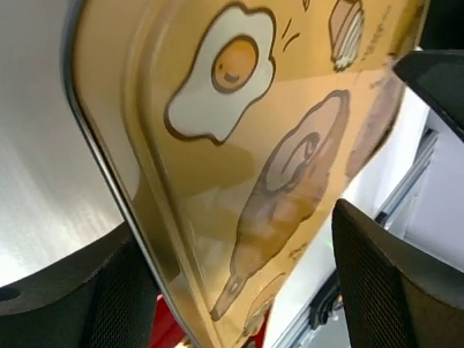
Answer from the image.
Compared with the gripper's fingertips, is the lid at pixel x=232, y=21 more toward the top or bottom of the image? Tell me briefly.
The lid at pixel x=232, y=21 is nearer the top of the image than the gripper's fingertips.
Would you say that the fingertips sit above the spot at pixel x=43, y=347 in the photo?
Yes.
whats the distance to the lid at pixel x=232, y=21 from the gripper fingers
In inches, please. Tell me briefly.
Something like 3.1 inches.
